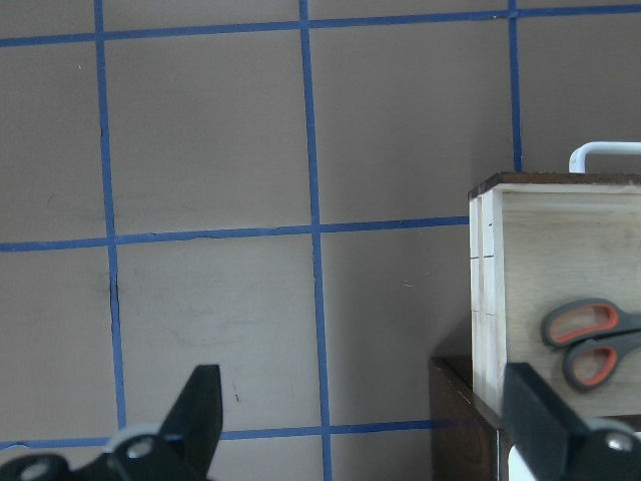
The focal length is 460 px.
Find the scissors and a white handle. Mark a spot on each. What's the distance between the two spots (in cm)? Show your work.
Scissors: pixel (597, 333), depth ≈ 41.3 cm
White handle: pixel (593, 147), depth ≈ 41.5 cm
Offset in the image plane ≈ 16.6 cm
Depth offset = 41.5 - 41.3 = 0.2 cm
Total distance = √(offset in the image plane² + depth offset²) = √(16.6² + 0.2²) = 16.6 cm
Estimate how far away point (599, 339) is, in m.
0.415
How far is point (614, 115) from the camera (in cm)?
54.7
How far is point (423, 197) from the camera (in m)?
0.544
